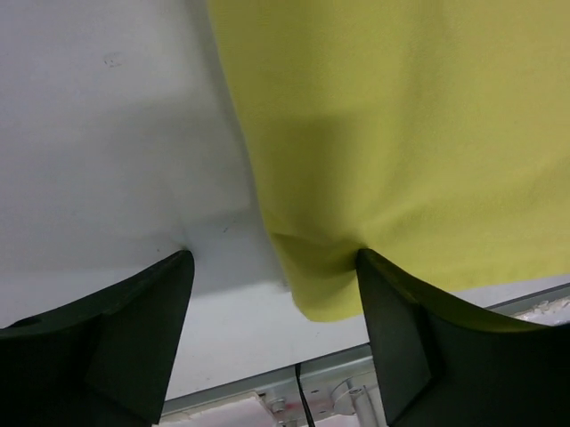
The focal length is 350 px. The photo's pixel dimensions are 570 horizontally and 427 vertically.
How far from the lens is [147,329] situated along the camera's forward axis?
0.104 metres

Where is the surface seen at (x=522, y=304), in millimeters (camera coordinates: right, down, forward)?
(181, 67, 265)

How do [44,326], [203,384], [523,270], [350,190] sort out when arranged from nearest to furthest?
[44,326] < [350,190] < [523,270] < [203,384]

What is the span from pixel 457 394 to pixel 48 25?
0.123 m

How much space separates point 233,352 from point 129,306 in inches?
5.68

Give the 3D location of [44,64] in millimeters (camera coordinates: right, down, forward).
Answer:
(-63, -40, 90)

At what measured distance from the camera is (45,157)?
107mm

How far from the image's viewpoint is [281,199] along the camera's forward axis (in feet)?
0.410

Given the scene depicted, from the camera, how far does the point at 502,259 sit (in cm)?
18.4

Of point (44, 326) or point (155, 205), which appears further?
point (155, 205)

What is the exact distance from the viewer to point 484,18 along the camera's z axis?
9.2 centimetres

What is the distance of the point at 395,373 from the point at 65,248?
12.7 centimetres

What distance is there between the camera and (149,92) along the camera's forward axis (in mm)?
100

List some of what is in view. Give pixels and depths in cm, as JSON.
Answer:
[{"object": "metal rail", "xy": [338, 391], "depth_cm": 26.8}, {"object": "trousers", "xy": [401, 133], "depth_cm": 11.4}]

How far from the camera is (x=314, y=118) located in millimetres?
102

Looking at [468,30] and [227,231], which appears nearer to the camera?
[468,30]

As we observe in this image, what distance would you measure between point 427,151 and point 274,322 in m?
0.132

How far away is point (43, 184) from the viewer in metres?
0.113
